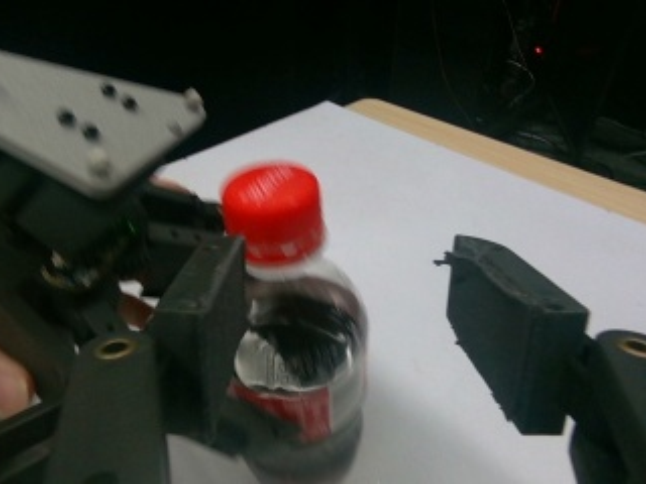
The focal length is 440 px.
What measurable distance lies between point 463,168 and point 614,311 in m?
0.233

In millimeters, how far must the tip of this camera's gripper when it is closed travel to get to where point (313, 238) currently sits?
25

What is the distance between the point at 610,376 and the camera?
6.2 centimetres

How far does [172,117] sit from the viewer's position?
140 millimetres

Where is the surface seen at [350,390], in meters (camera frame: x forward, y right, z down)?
(0.157, 0.010, 0.053)

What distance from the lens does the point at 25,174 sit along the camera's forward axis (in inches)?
4.50

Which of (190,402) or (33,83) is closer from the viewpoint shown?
(190,402)

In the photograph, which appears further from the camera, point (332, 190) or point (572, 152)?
point (572, 152)

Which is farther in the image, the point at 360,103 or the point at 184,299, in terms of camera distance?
the point at 360,103

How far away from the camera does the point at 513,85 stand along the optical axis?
1856mm

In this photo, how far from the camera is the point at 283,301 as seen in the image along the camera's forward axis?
0.140 m

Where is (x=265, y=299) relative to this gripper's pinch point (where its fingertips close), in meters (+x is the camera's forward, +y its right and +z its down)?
(0.026, -0.023, 0.012)

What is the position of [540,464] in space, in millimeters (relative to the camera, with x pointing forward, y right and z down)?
(252, 123, 127)

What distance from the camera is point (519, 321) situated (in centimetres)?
7.4

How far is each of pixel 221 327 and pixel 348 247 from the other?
1.114ft

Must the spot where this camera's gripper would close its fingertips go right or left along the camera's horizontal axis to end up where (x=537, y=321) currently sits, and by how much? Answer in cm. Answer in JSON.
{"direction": "right", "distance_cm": 2.9}

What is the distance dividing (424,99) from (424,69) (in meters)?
0.113

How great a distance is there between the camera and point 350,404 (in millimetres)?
162

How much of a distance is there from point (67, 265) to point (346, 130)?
509mm

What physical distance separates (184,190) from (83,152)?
3.30 inches

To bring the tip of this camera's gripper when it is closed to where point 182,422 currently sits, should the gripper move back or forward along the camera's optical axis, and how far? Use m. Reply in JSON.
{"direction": "back", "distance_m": 0.041}

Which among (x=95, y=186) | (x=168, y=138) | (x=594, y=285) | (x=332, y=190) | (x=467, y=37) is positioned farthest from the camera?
(x=467, y=37)

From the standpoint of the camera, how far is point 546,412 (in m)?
0.076

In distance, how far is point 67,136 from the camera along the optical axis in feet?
0.372

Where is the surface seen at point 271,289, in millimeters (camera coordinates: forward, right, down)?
(138, -16, 15)

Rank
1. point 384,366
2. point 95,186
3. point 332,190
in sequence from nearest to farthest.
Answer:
1. point 95,186
2. point 384,366
3. point 332,190

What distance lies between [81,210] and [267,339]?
0.069m
